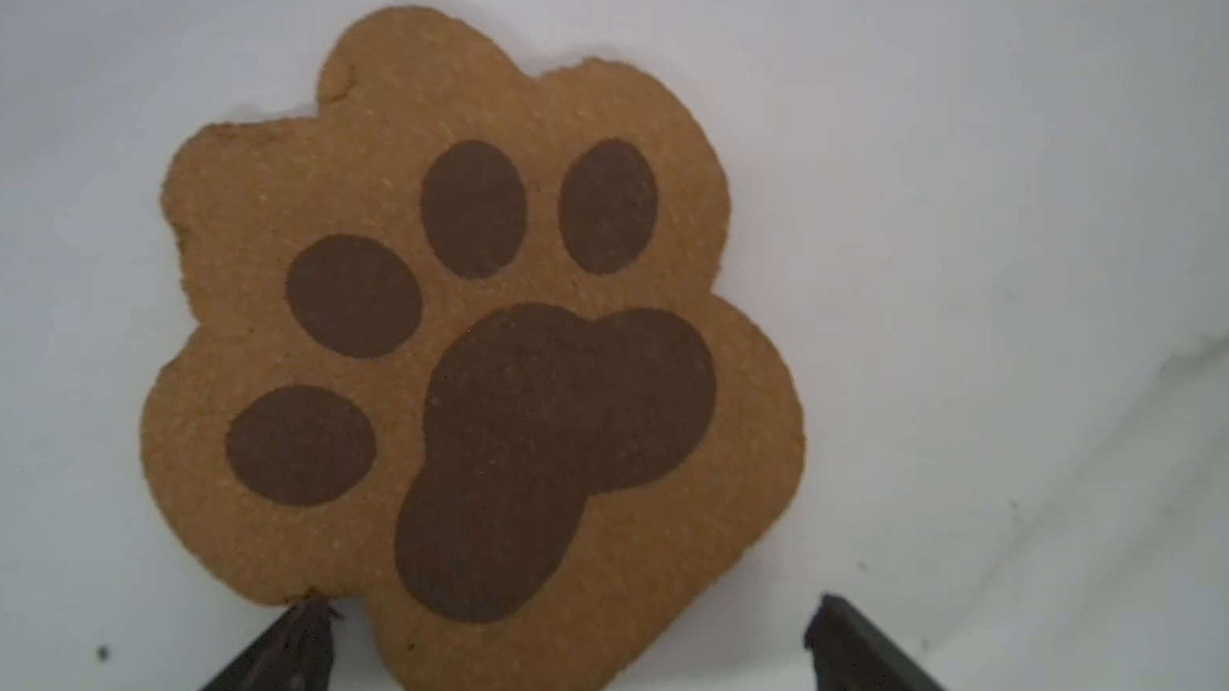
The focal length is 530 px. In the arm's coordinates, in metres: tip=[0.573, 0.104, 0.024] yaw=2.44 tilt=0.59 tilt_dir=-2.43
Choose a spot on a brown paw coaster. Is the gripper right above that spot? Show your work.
Brown paw coaster: pixel (469, 369)
Going straight down, the gripper lands at: (560, 621)
Error right in the picture ≈ -0.017 m
Error up in the picture ≈ 0.043 m
Picture right, in the arm's axes = (cos(yaw), sin(yaw)) = (cos(2.44), sin(2.44)) = (-0.764, 0.645)
Picture up, in the arm's axes = (-sin(yaw), cos(yaw)) = (-0.645, -0.764)
Move = error right × picture right + error up × picture up = -0.017 × (-0.764, 0.645) + 0.043 × (-0.645, -0.764) = (-0.015, -0.044) m
Goal = tip + move = (0.573, 0.104) + (-0.015, -0.044) = (0.558, 0.060) m
Distance to move = √((-0.015)² + (-0.044)²) = 0.046 m
Lined up (within 0.02 m)? 0.046 ≥ 0.02, so no
